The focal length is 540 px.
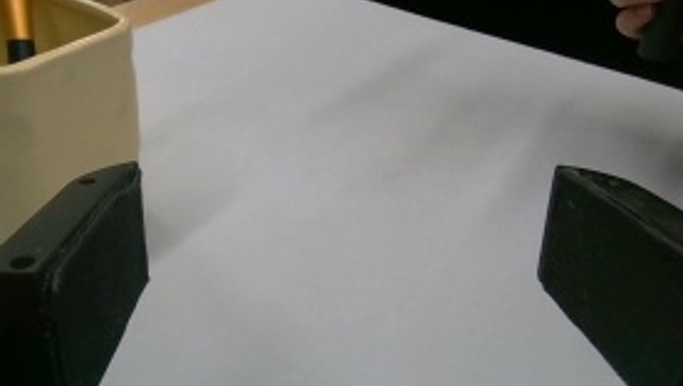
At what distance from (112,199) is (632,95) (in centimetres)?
54.5

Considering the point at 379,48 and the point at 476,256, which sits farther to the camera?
the point at 379,48

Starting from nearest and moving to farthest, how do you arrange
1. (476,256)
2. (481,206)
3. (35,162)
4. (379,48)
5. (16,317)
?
1. (16,317)
2. (35,162)
3. (476,256)
4. (481,206)
5. (379,48)

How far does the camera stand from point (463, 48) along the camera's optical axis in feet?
1.839

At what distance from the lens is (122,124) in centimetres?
25.2

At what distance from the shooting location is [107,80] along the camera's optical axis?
9.11 inches

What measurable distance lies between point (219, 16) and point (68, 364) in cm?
52.6

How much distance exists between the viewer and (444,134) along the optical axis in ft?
1.381

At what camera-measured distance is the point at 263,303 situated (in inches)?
10.44

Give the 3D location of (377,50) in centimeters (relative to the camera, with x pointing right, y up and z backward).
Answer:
(3.4, 13.9, -52.9)

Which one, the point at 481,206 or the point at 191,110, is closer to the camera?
the point at 481,206

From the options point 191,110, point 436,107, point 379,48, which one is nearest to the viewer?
point 191,110

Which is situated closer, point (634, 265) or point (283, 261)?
point (634, 265)

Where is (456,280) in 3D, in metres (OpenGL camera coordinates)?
(0.062, -0.048, -0.300)

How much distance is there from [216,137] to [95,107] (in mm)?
146

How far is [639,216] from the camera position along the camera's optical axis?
0.083 meters

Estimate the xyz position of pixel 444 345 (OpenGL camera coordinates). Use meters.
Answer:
(0.049, -0.073, -0.264)

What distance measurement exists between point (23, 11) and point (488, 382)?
27.8cm

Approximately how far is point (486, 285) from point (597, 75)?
34.5 centimetres

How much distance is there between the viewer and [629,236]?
83mm

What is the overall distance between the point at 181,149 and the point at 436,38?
330mm

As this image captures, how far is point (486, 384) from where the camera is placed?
250mm

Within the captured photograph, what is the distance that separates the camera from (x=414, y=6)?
1.094 meters
